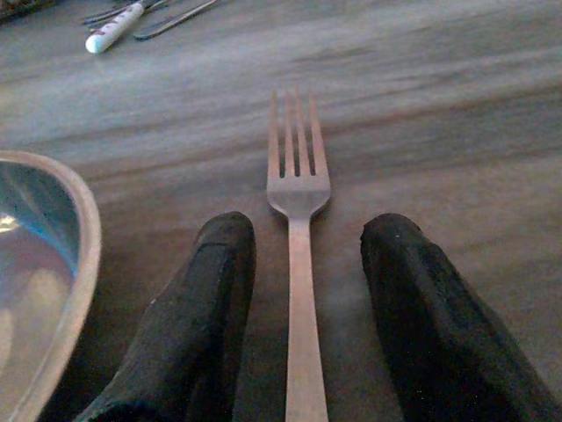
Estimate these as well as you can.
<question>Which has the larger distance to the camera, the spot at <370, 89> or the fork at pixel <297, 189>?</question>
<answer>spot at <370, 89></answer>
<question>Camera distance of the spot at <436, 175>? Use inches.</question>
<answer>4.9</answer>
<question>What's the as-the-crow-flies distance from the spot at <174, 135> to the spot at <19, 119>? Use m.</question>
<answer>0.106</answer>
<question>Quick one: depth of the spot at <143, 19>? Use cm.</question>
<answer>29.3</answer>
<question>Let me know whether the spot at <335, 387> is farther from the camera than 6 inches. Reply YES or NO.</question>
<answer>NO</answer>
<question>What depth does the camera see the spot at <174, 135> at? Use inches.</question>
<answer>6.4</answer>
